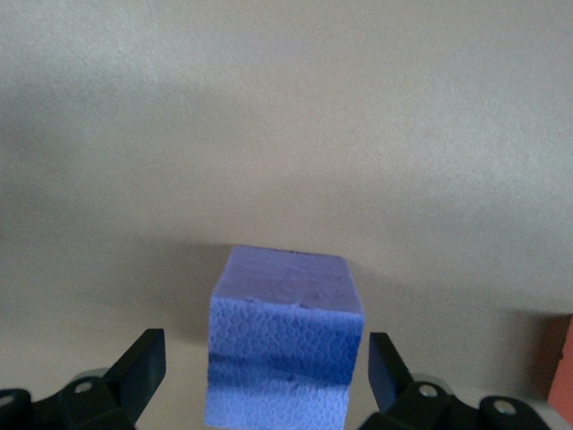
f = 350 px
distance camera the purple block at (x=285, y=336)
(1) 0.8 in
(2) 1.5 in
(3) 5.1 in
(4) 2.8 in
3
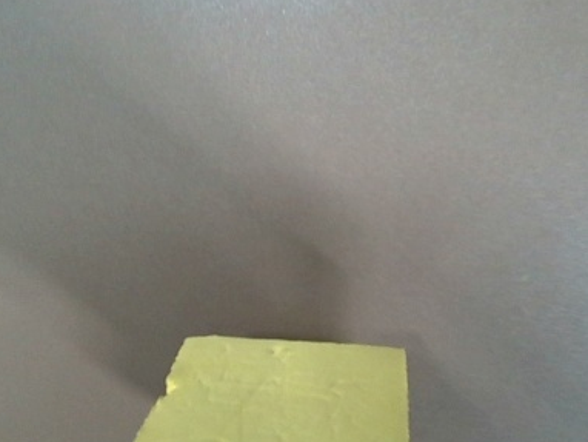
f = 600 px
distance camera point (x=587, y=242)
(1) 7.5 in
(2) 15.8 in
1
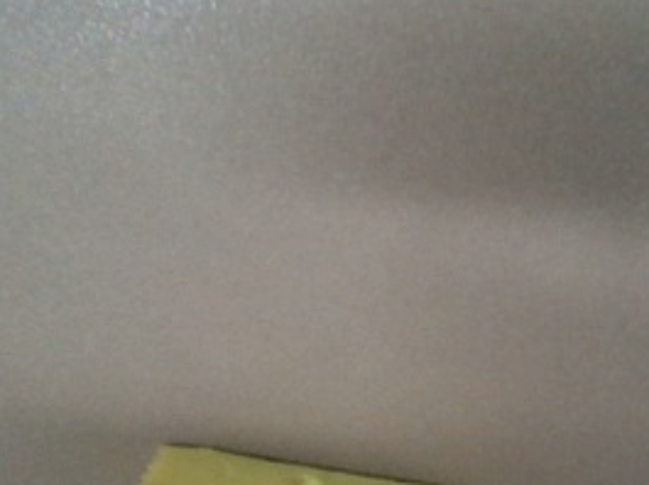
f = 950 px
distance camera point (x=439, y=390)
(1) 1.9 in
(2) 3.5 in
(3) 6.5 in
3
